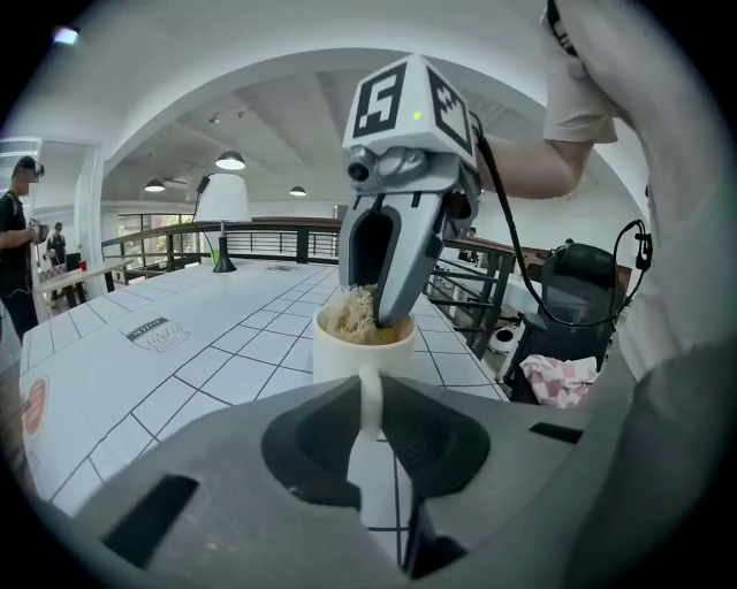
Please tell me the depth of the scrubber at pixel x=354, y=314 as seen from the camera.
125 millimeters
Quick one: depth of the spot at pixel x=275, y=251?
6033 millimeters
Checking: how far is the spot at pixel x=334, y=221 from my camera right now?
918 millimeters
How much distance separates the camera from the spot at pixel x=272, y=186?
4974 millimeters
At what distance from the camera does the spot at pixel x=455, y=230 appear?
161 millimeters
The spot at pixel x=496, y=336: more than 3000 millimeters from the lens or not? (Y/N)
N
